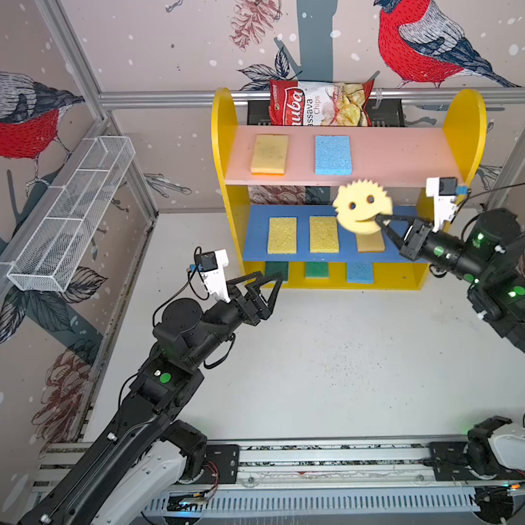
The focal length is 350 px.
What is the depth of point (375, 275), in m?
1.034
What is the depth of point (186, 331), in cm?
49.7
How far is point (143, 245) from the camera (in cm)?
121.1
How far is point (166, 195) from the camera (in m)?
1.232
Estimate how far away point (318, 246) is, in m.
0.928
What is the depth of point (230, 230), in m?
0.843
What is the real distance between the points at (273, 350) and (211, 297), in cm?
37.0
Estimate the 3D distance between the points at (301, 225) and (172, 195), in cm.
51.6
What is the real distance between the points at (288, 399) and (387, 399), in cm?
23.5
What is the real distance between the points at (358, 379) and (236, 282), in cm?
41.5
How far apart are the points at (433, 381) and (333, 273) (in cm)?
38.0
